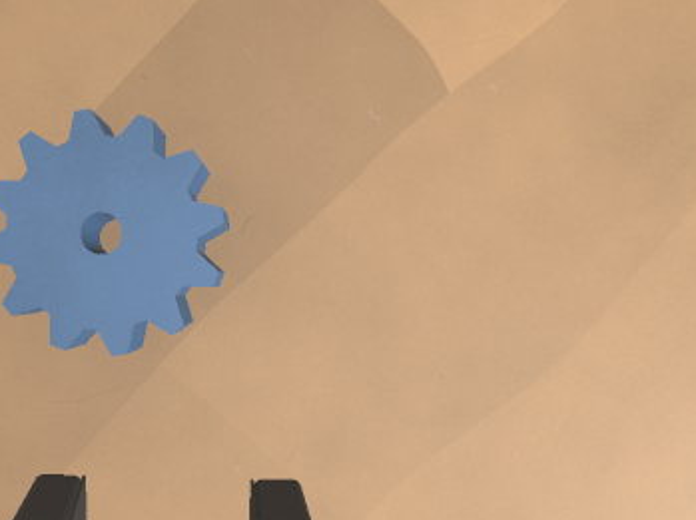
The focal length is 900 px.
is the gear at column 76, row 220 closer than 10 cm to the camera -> No.
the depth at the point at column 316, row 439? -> 21.4 cm.
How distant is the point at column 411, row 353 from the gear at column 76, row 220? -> 8.4 cm.
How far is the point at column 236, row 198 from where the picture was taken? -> 21.4 cm.
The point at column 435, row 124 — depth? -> 21.8 cm.
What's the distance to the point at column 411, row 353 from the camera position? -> 21.7 cm.
